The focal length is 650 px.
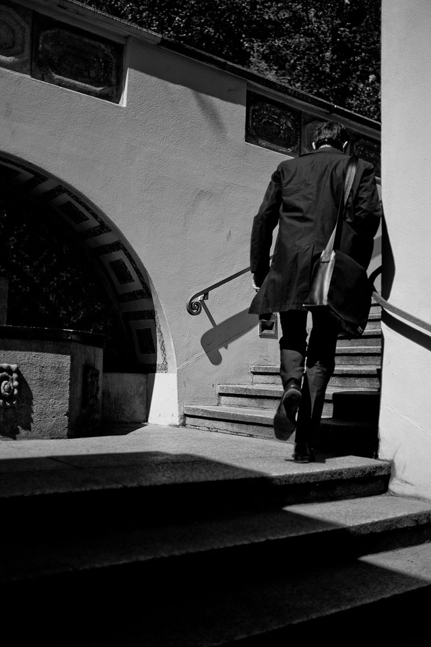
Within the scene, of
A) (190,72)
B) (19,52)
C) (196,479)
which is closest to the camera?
(196,479)

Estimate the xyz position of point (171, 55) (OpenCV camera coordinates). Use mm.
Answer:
(-395, -2401, 5816)

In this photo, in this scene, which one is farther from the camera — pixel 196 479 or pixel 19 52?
pixel 19 52

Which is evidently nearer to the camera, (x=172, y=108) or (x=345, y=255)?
(x=345, y=255)

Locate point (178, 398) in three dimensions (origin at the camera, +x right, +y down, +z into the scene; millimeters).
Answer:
(-324, 648, 5629)

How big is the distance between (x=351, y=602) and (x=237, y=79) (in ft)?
16.8

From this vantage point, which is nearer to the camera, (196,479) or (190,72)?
(196,479)

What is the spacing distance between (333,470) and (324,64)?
1247 centimetres

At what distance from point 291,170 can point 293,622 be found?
7.67ft

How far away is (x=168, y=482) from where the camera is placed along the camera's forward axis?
9.23 feet

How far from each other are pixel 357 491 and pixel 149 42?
4.17 m

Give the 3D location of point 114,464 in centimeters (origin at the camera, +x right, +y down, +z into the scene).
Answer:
(-51, 71, 326)

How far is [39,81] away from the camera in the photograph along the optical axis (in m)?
5.01

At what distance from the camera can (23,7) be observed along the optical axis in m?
4.96

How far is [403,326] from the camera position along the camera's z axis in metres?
3.70

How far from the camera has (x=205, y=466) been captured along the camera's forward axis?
325 cm

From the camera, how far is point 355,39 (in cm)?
1400

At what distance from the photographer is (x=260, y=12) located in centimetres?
1341

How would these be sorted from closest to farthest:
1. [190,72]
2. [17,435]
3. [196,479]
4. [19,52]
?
[196,479] < [17,435] < [19,52] < [190,72]

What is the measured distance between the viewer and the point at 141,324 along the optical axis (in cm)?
590

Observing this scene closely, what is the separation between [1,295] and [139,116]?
6.33 feet

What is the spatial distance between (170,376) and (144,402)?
363 millimetres

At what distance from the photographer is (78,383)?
451 centimetres
